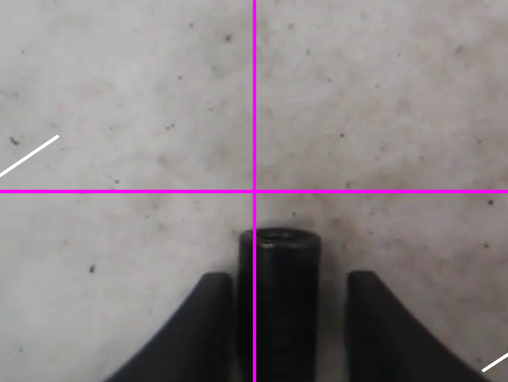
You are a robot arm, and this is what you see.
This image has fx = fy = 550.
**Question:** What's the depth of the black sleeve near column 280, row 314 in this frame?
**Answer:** roughly 11.2 centimetres

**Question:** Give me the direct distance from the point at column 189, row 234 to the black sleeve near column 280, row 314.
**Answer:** roughly 3.0 centimetres

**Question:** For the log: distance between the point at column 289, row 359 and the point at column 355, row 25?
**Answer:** roughly 7.3 centimetres

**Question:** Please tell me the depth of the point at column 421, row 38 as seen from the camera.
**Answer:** roughly 12.0 centimetres

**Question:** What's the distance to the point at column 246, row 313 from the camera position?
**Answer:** roughly 11.5 centimetres

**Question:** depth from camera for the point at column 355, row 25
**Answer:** roughly 12.0 centimetres

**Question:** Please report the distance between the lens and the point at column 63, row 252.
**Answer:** roughly 13.0 centimetres

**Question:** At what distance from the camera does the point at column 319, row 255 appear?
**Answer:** roughly 11.8 centimetres

